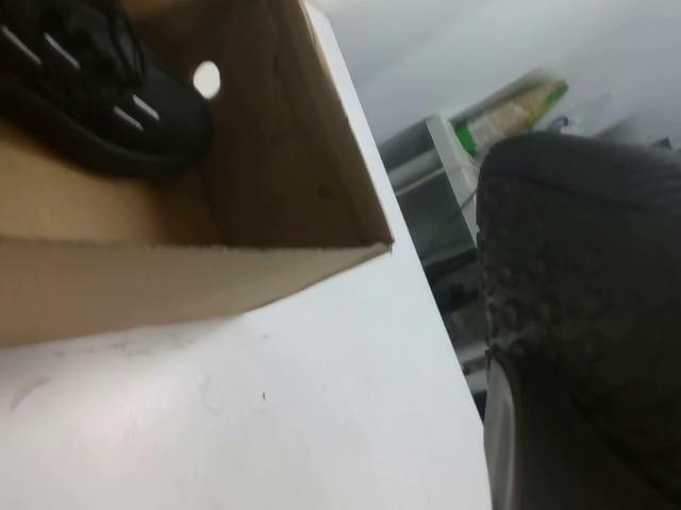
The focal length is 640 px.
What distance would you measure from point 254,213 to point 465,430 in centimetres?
41.0

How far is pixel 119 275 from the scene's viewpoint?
0.242 meters

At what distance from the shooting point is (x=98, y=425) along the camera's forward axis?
0.331 meters

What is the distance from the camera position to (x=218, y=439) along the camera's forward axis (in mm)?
399

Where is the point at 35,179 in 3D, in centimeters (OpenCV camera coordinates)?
(-16.3, -4.9, 35.2)

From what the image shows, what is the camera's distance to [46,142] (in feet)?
1.192

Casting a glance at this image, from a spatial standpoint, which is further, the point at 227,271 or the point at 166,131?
the point at 166,131

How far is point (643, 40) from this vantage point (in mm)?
1322

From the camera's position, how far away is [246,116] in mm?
459

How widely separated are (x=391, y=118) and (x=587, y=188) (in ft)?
4.046

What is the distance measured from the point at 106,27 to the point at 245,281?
0.460 ft

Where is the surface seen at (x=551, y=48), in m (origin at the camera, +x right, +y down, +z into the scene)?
(0.405, -0.419, 1.229)

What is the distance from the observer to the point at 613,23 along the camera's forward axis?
121.3 cm

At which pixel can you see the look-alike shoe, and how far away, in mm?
(96,96), 336 mm

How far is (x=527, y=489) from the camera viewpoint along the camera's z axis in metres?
0.068

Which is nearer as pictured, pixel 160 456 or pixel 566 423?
pixel 566 423

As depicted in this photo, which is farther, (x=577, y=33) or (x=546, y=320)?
(x=577, y=33)

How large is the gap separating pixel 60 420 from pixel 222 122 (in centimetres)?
24.2
